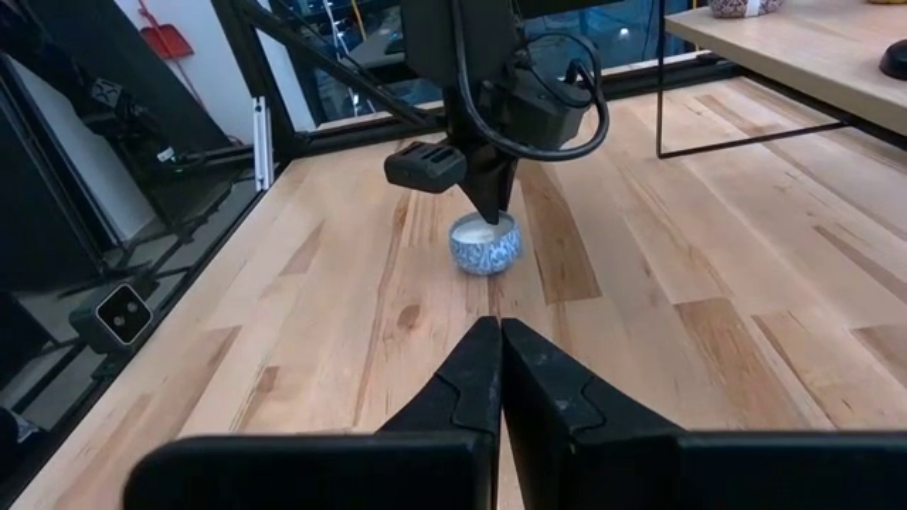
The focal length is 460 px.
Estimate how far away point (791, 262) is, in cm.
34.1
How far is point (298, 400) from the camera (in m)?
0.323
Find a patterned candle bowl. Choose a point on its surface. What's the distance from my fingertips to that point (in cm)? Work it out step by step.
Where the fingertips would meet: at (507, 334), depth ≈ 10.9 cm
Patterned candle bowl: at (486, 245), depth ≈ 38.3 cm
Ahead = object depth - fingertip depth = 38.3 - 10.9 = 27.4 cm
Right of the fingertips ≈ 1.0 cm
Down from the fingertips ≈ -2.7 cm
Total distance = √(ahead² + right² + down²) = √(27.4² + 1.0² + (-2.7)²) = 27.6 cm
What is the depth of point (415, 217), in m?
0.517
